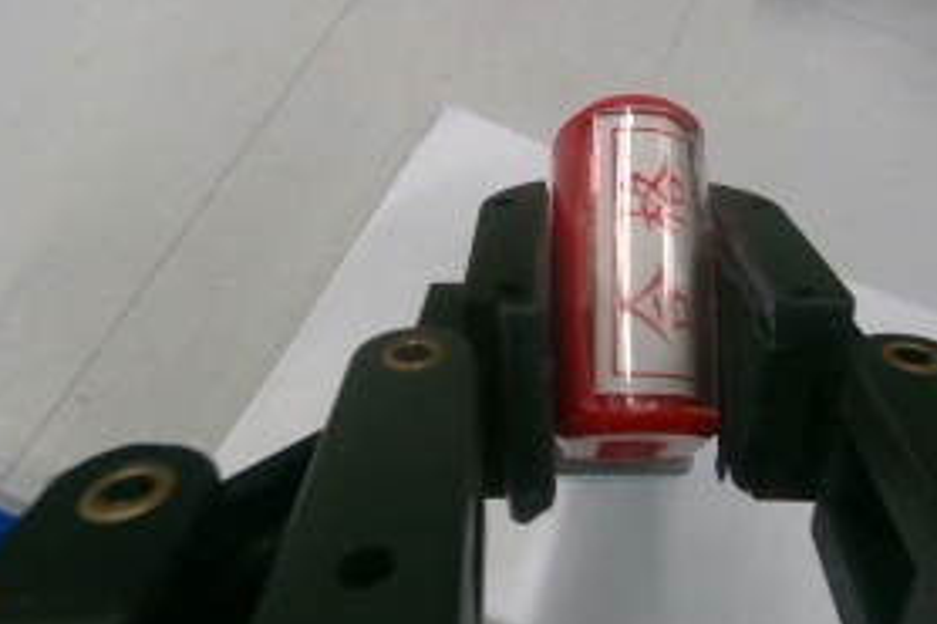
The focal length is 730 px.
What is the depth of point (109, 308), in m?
0.164
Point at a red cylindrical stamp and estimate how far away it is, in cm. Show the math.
Pixel: (635, 359)
Endpoints: (627, 95), (637, 456)
Span in the image = √((637 − 627)² + (456 − 95)²) = 361 px
Physical span ≈ 5.1 cm
Depth = focal length × physical span / span in the image = 730 × 5.1 / 361 = 10.3 cm
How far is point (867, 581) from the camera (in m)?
0.074
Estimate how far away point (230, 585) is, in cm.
6.5
